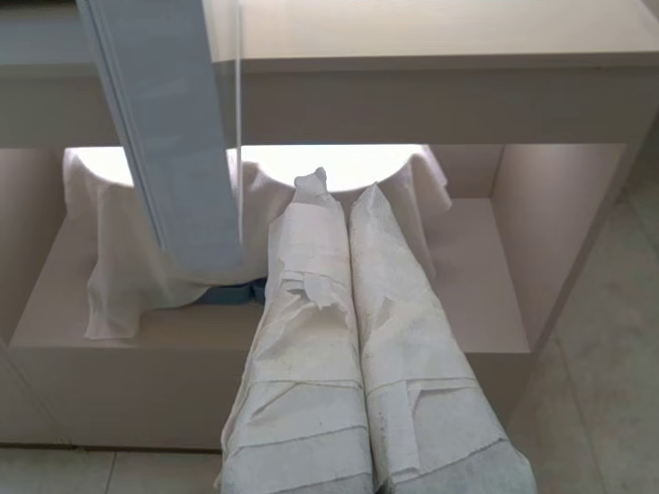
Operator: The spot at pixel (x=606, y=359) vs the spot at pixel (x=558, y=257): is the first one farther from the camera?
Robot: Yes.
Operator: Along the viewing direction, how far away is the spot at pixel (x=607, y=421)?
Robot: Around 125.4 centimetres.
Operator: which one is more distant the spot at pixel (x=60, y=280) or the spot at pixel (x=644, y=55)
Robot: The spot at pixel (x=60, y=280).
